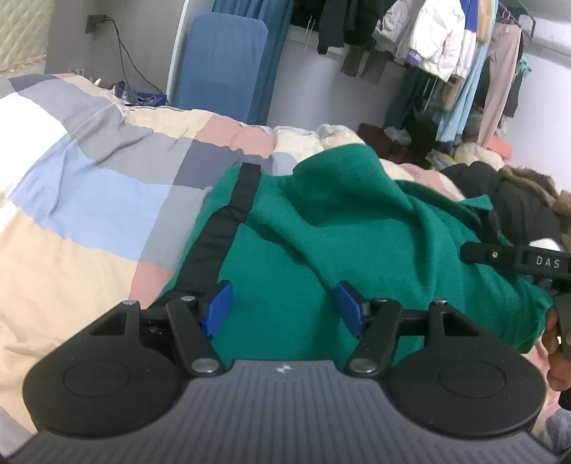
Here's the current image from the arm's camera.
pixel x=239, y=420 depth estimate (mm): 43
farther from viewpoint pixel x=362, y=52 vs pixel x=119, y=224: pixel x=362, y=52
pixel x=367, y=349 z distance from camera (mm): 68
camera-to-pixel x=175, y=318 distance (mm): 79
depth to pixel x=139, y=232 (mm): 301
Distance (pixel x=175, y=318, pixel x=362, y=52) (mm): 2246
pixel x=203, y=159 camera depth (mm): 485
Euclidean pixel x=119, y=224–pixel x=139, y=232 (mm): 34
